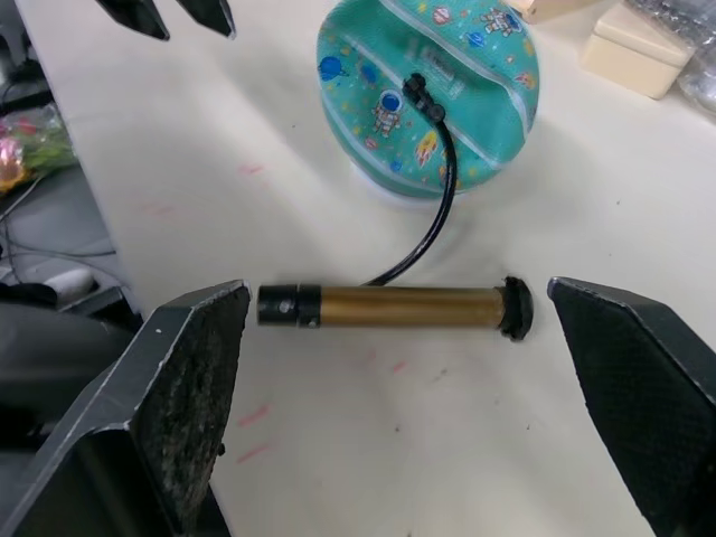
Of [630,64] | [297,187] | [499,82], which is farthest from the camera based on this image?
[630,64]

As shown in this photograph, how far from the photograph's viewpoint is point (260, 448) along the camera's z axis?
0.258m

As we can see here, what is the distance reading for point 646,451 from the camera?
0.071m

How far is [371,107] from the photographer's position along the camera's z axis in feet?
1.089

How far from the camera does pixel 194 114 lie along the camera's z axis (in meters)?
0.436

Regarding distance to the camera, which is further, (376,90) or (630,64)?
(630,64)

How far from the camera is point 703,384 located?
60mm

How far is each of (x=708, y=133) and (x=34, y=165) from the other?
155.6 centimetres

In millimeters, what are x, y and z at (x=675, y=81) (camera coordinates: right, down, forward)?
(377, -215, 512)

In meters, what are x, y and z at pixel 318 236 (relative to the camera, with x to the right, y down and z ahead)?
(-0.031, -0.021, 0.352)

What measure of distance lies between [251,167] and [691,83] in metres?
0.489

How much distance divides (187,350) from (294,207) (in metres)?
0.306

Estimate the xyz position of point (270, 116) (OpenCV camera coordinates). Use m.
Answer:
(-0.088, -0.146, 0.439)

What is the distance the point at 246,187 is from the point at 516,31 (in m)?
0.237

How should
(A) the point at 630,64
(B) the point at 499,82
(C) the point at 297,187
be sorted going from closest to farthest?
(B) the point at 499,82, (C) the point at 297,187, (A) the point at 630,64

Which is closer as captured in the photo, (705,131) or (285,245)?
(285,245)

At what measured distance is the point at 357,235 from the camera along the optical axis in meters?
0.354

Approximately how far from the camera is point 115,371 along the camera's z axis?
0.062 m

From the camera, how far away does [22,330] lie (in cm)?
39.8

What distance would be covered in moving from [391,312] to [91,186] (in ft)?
0.918

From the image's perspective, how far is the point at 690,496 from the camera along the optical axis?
62 millimetres

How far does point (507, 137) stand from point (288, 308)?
183 mm
